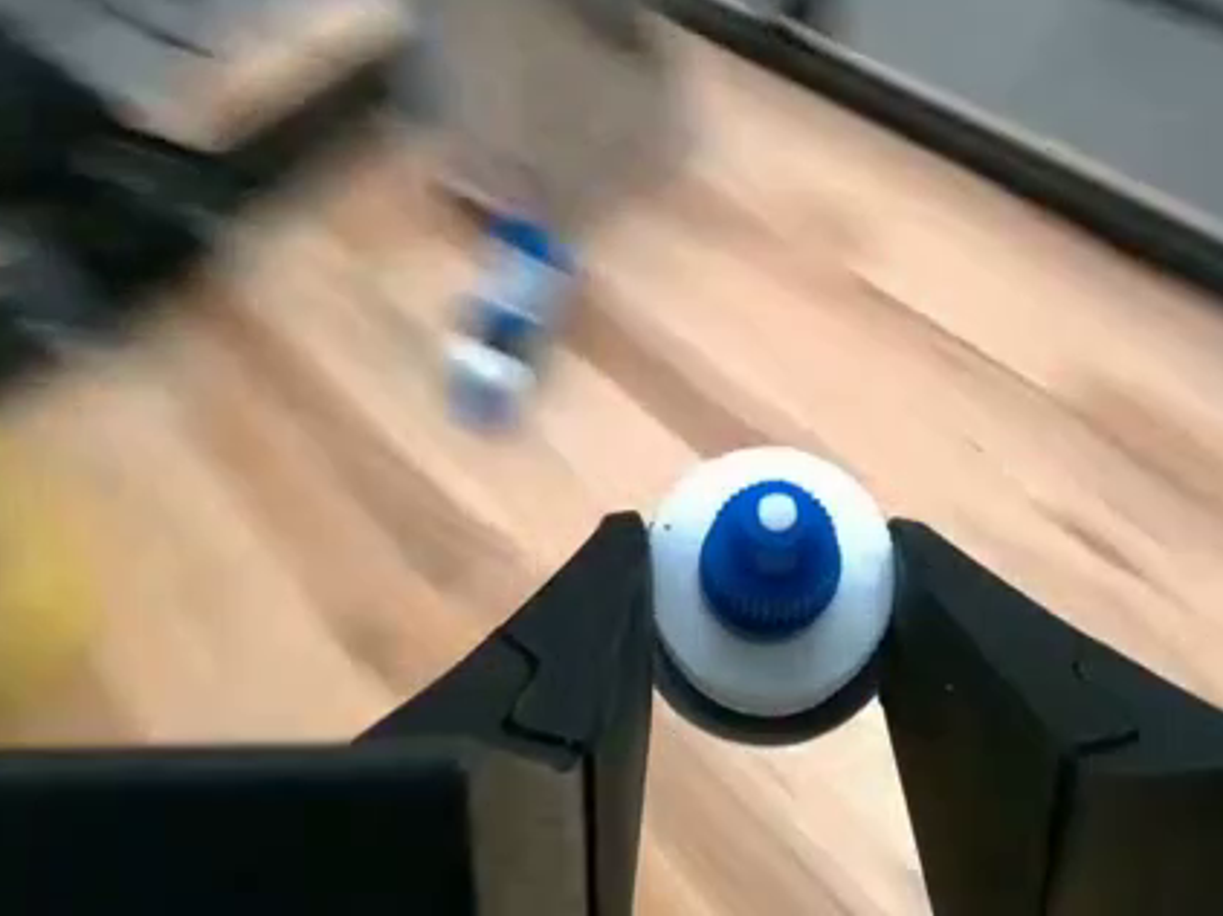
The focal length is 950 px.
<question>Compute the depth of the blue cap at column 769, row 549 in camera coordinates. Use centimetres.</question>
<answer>Roughly 8.7 centimetres from the viewpoint.</answer>
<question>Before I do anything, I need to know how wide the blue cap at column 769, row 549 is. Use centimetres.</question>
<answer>Best guess: 1.3 centimetres.</answer>
